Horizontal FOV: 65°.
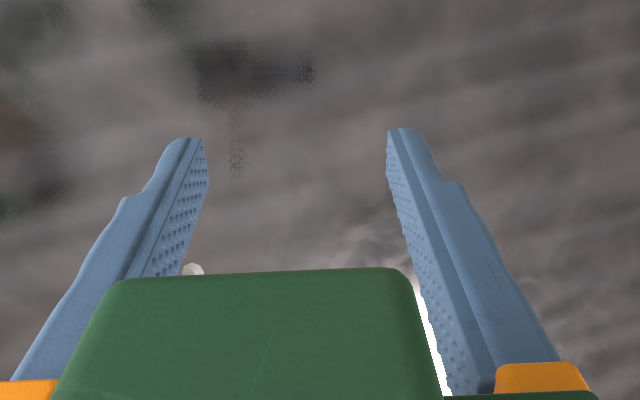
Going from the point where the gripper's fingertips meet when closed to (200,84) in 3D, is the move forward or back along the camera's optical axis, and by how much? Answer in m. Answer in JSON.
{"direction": "forward", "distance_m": 0.087}

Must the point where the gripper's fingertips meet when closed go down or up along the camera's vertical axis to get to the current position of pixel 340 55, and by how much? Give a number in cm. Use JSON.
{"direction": "up", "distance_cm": 6.0}

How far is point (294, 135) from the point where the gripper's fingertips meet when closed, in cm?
10.7

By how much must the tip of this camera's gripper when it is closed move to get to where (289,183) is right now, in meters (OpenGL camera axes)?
(-0.009, -0.005, -0.114)

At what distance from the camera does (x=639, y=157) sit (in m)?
0.31

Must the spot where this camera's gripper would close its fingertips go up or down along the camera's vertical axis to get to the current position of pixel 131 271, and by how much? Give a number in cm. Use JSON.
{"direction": "down", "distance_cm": 3.0}

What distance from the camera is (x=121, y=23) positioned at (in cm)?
23.9

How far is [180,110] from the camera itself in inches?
10.16

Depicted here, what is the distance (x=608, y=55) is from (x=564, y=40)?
3.0 centimetres

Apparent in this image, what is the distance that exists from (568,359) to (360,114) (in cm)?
24.4

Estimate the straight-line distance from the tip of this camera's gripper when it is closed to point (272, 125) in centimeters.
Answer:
10.5

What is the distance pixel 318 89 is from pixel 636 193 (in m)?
0.22

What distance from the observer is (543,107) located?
0.950 feet

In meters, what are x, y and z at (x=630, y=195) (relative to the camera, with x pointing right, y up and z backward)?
(0.199, 0.003, -0.321)

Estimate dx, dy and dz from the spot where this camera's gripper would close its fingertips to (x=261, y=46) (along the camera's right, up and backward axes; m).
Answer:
(-0.022, 0.063, -0.085)

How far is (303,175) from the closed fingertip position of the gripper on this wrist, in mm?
113

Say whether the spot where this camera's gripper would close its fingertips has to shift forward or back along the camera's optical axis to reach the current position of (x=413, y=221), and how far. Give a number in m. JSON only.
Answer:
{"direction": "back", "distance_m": 0.046}

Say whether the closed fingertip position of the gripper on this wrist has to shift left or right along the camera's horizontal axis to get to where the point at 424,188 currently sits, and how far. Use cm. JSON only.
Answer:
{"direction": "right", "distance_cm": 3.4}

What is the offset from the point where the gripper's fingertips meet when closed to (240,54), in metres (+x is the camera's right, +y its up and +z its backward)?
(-0.032, 0.059, -0.085)

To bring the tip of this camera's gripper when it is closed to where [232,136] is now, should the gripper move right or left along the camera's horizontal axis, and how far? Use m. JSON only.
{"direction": "left", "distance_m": 0.039}
